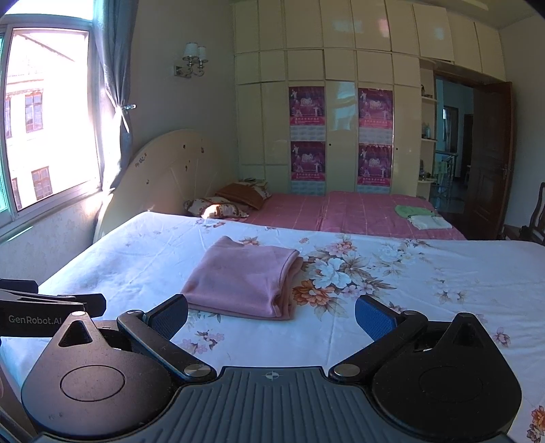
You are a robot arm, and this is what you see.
Prompt: Depth reading at the point at (291, 220)?
Response: 6.0 feet

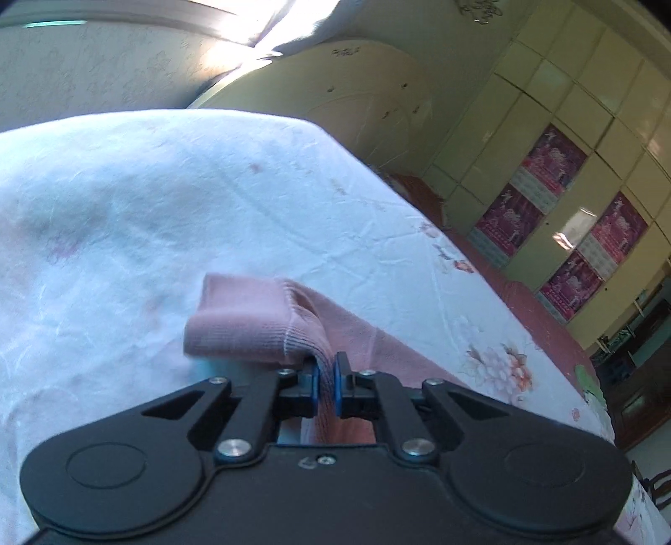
Prompt: Depth reading at the point at (502, 84)?
Response: 5.8 feet

